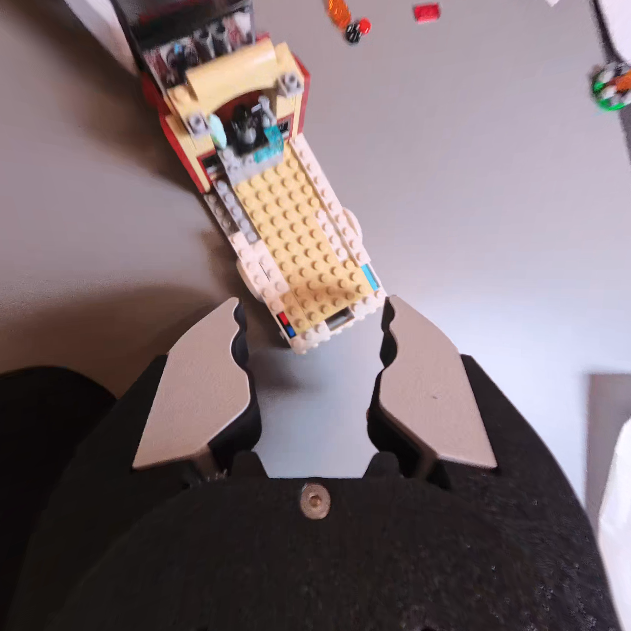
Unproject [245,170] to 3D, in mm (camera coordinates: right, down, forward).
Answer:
(-36, -74, 136)

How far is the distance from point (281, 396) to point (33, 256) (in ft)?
0.53

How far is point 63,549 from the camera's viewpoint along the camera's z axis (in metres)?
0.05

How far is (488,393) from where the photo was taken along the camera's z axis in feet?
0.25

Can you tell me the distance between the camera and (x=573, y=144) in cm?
19.9

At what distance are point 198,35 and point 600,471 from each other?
36.8 centimetres

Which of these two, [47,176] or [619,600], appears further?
[619,600]

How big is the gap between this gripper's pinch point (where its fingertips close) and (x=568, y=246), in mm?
202

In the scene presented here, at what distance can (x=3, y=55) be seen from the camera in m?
0.14

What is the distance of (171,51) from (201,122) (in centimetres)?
4.6

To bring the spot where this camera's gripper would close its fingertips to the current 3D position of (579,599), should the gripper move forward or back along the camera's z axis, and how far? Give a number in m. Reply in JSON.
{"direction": "back", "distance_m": 0.103}

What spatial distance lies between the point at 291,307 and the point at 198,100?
9.4 cm

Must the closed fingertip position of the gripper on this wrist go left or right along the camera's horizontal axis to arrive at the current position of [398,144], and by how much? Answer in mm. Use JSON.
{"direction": "right", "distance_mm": 56}

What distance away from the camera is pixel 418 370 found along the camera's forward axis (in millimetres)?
83

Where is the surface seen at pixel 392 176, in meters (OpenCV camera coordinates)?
(0.052, -0.094, 0.178)

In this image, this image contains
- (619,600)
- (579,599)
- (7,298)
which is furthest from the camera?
(619,600)

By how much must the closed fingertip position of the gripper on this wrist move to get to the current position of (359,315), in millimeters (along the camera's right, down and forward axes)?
(25, 8, 8)

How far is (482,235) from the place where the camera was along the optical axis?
0.19 meters

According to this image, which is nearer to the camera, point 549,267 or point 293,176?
point 293,176

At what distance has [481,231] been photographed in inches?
7.39

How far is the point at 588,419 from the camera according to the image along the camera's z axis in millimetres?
201

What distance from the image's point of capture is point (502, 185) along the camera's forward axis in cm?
19.0

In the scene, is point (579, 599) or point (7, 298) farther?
point (7, 298)

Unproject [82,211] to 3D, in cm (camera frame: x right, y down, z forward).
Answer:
(-13.2, -5.9, 15.1)

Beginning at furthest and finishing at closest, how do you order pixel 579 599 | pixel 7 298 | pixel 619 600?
pixel 619 600
pixel 7 298
pixel 579 599

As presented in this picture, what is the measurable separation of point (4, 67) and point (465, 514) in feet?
0.91

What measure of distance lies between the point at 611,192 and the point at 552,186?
0.05 metres
